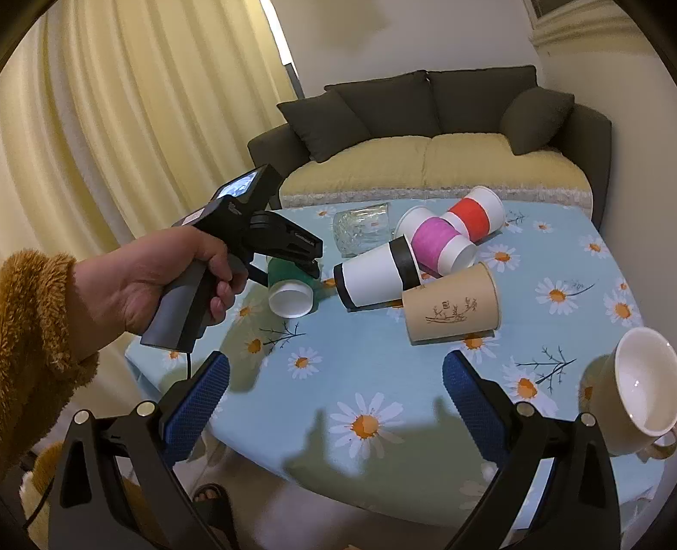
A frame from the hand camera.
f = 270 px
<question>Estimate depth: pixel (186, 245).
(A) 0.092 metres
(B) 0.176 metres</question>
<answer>B</answer>
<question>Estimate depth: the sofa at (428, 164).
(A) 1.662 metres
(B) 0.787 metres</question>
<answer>B</answer>
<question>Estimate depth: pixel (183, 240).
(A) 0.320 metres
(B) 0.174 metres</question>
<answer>B</answer>
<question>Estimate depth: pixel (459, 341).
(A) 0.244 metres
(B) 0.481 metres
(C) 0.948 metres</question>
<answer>A</answer>
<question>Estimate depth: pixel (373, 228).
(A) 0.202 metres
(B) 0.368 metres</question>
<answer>B</answer>
